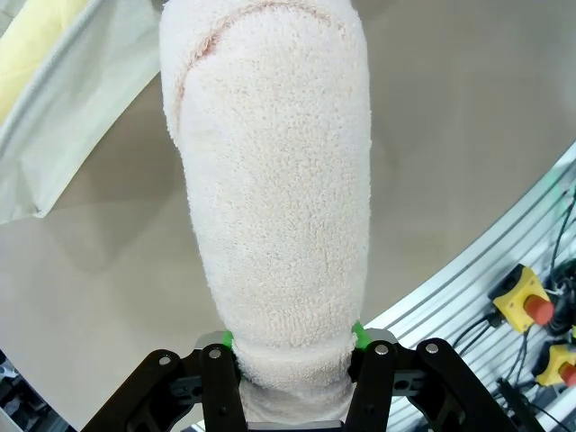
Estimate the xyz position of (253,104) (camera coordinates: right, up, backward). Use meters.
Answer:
(-0.008, 0.028, -0.075)

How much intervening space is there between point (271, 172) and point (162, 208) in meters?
0.242

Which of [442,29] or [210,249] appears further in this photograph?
[442,29]

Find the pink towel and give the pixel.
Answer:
(274, 181)

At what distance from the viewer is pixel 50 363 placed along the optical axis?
35.4 cm

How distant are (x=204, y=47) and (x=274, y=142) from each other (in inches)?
1.21

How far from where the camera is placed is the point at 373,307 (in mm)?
306

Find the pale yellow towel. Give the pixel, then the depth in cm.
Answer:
(31, 54), 25.4 cm

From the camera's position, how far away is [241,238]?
88 mm

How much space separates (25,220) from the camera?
30.6cm

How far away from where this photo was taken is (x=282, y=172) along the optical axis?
3.18 inches

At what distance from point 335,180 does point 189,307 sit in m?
0.275

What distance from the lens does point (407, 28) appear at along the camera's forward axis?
0.811 feet

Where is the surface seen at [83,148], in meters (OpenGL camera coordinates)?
(-0.196, 0.071, -0.268)

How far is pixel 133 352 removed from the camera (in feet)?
1.098

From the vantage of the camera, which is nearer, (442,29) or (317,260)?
(317,260)

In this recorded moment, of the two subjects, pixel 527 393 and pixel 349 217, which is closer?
pixel 349 217

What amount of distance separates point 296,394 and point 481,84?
0.303m

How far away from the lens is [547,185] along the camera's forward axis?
0.412 meters
